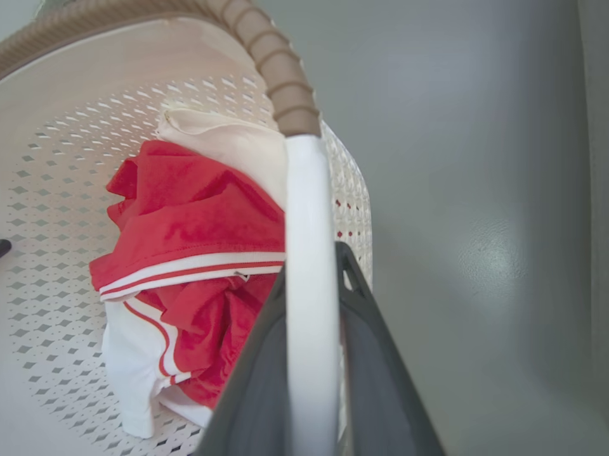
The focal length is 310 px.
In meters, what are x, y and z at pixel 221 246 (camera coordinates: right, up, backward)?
(-0.044, -0.010, -0.165)

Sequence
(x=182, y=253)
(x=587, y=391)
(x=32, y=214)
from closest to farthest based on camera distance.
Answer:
(x=182, y=253)
(x=32, y=214)
(x=587, y=391)

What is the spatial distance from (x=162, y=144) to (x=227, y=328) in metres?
0.118

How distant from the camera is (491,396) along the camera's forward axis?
1.112 ft

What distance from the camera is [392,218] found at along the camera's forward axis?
14.84 inches

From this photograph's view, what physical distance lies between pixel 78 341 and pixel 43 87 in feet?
0.583

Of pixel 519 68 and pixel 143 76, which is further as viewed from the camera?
pixel 519 68

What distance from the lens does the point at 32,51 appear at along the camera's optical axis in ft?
0.446

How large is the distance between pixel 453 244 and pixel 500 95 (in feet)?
0.550

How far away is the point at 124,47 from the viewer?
0.459 ft

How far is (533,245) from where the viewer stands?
0.323 m

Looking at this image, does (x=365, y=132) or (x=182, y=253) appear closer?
(x=182, y=253)

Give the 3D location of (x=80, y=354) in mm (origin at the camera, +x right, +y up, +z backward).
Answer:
(-167, -94, -226)

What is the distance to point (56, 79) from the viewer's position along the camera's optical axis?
0.526 feet

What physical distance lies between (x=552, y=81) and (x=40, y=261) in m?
0.498

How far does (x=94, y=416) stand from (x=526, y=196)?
1.392ft

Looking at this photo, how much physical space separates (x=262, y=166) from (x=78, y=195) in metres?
0.175

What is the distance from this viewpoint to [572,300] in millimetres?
311

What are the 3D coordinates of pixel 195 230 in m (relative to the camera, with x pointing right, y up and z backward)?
(-0.058, -0.001, -0.166)

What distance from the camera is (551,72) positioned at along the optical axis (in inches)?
12.16

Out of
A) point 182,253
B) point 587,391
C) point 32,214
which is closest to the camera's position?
point 182,253

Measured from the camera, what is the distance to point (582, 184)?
0.308 meters

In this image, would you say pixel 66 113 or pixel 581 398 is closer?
pixel 66 113
